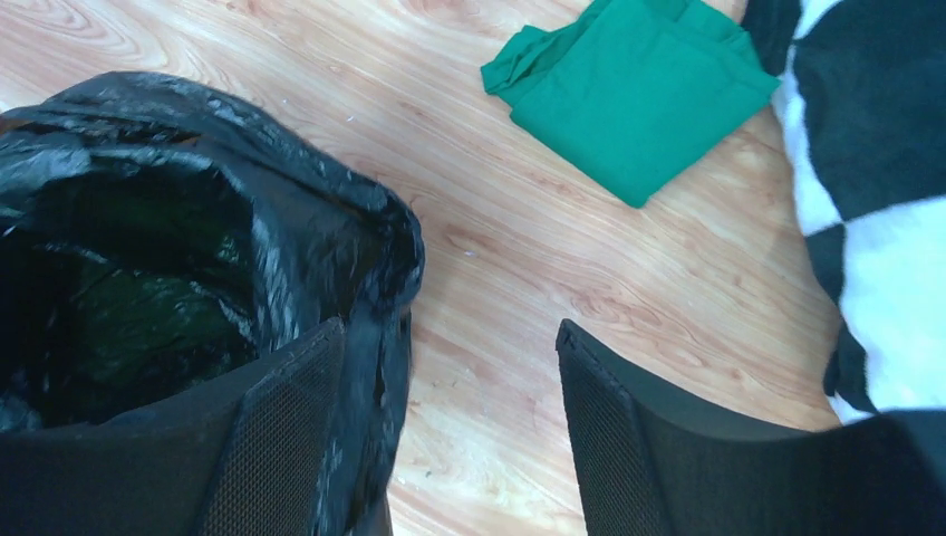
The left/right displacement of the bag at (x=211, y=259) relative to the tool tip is 16.9 cm to the left.
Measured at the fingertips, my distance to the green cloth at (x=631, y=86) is 31.8 cm.
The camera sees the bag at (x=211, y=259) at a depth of 32.4 cm.
